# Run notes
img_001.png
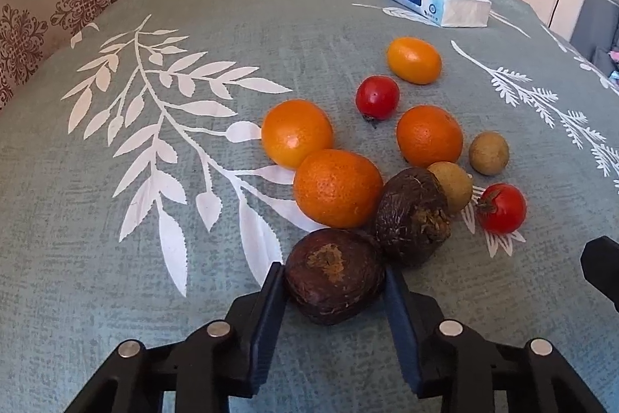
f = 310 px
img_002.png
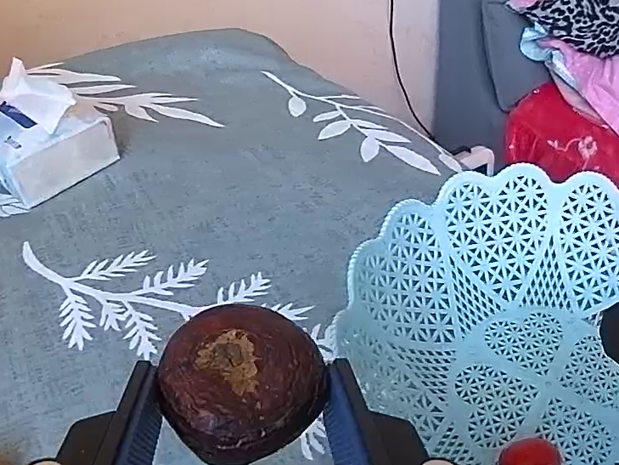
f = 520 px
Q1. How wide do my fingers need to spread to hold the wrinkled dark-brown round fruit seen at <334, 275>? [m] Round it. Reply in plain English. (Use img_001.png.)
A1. Close to 0.04m.

